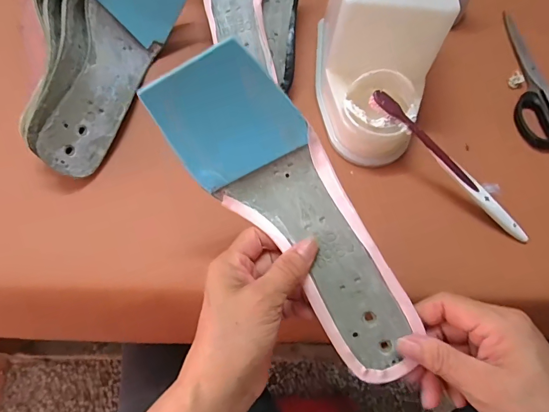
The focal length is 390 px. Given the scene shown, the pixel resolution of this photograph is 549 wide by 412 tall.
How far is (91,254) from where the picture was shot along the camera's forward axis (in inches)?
14.08

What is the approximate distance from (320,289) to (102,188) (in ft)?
0.744

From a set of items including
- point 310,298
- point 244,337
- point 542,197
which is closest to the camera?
point 244,337

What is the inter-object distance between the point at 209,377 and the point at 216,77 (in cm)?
18.4

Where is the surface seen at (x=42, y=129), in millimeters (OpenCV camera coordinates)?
(-199, -65, 324)

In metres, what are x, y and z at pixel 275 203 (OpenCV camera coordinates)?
(0.000, -0.002, 0.289)

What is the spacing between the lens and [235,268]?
25.8cm

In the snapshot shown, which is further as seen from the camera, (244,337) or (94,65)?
(94,65)

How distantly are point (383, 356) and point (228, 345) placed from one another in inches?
4.42

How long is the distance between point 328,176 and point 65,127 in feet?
0.772

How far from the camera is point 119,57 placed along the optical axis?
1.320ft

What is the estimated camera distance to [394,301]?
0.874 ft

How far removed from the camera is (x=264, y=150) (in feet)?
0.932

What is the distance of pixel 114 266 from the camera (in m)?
0.363

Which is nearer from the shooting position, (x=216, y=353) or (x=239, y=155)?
(x=216, y=353)

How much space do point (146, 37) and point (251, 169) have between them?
9.26 inches

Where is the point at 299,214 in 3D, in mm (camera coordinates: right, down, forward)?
(18, 6, 283)

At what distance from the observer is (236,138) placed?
10.82 inches

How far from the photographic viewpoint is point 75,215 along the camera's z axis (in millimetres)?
355

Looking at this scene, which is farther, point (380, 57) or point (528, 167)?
point (528, 167)

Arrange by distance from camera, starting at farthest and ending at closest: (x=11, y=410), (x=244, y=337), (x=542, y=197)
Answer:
(x=11, y=410), (x=542, y=197), (x=244, y=337)

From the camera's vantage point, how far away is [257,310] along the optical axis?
0.233 m

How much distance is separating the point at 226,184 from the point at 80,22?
0.241 meters
